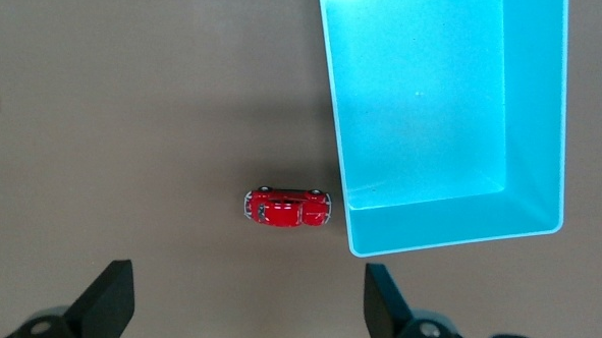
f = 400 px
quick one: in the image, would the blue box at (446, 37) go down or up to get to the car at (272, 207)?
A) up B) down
B
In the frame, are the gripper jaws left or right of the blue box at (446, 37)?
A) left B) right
A
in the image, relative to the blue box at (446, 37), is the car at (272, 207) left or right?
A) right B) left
B
